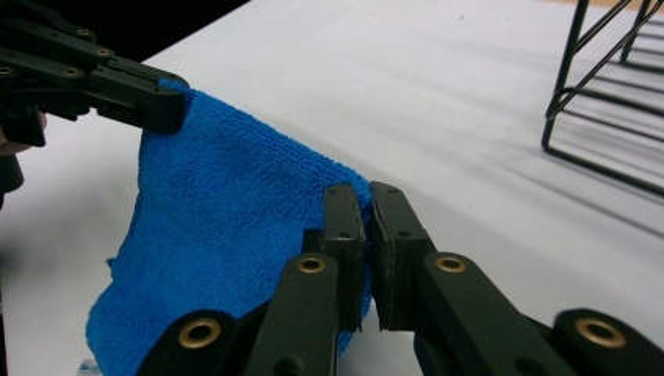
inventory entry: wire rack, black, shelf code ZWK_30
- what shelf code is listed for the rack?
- ZWK_30
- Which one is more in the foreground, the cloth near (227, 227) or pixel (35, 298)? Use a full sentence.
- For the cloth near (227, 227) versus pixel (35, 298), closer to the camera is the cloth near (227, 227).
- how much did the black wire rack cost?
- can't tell from the photo
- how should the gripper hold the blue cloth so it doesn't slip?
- pinch it firmly by the edge
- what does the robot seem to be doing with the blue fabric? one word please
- folding
